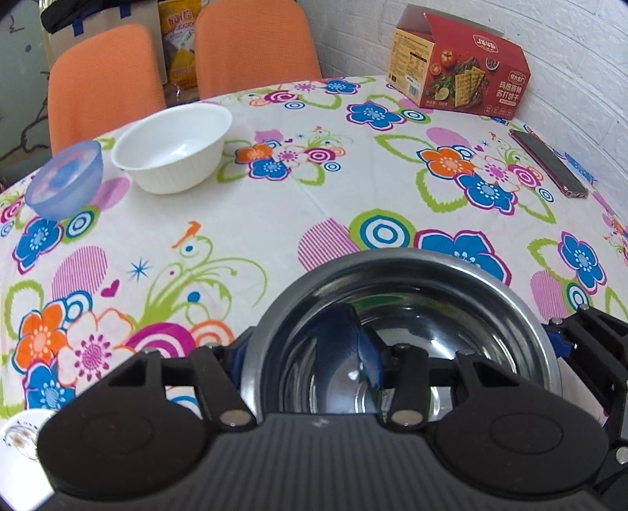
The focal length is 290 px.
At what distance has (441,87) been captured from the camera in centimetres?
35.4

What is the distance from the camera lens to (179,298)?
172 millimetres

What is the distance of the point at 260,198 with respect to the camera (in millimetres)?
232

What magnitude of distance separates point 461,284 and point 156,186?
22.9 cm

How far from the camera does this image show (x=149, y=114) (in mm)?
583

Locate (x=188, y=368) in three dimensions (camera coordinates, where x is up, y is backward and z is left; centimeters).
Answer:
(-3.5, -8.4, 4.5)

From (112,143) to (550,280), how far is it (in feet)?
1.688

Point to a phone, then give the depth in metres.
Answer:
[550,163], 0.323 metres

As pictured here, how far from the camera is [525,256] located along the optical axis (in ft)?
0.714

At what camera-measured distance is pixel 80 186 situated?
18.5cm

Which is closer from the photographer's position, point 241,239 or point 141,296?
point 141,296

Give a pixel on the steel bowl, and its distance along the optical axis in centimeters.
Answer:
[451,315], 14.0 centimeters

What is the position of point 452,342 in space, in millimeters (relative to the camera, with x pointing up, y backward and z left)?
(-44, -143, -69)

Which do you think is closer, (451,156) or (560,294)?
(560,294)

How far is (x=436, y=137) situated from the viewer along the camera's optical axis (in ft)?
1.069

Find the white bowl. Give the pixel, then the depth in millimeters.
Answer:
(173,151), 258 millimeters

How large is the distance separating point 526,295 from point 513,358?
0.103 meters

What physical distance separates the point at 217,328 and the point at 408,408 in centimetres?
13.0

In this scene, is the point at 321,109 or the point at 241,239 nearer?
the point at 241,239

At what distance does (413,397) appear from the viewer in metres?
0.068

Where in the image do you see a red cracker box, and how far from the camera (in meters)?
(459, 67), 0.327 meters

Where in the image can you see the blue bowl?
[65, 181]
